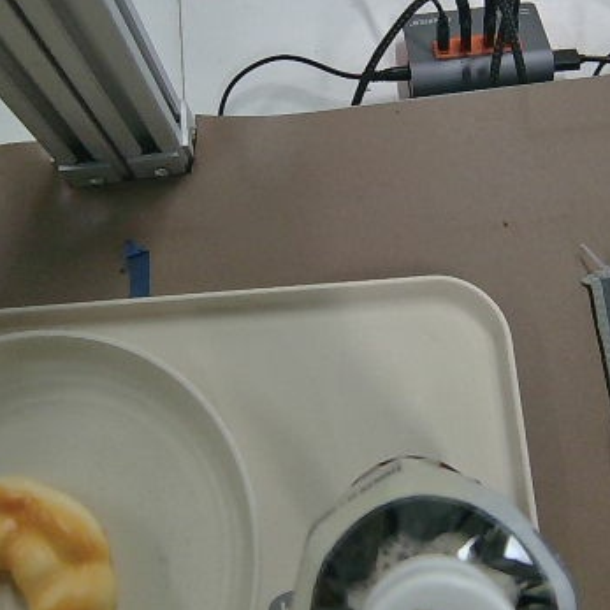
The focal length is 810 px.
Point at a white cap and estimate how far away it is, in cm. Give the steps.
Pixel: (435, 600)
Endpoints: (366, 600), (508, 600)
Size in the image = 508 - 366 = 142 px
Physical size ≈ 2.7 cm
Depth = focal length · physical size / size in the image = 810 · 2.7 / 142 = 15.4 cm
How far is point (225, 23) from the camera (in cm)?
58.5
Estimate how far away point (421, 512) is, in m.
0.181
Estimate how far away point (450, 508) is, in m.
0.181
